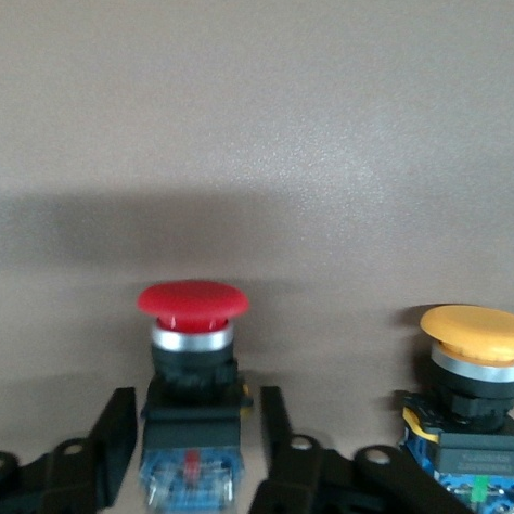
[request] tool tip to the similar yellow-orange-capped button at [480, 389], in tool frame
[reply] Right by 96 mm, then up by 18 mm, then back by 24 mm
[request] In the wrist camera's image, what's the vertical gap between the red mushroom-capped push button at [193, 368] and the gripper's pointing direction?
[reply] Up by 27 mm
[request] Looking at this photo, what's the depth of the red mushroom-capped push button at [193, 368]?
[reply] 135 mm
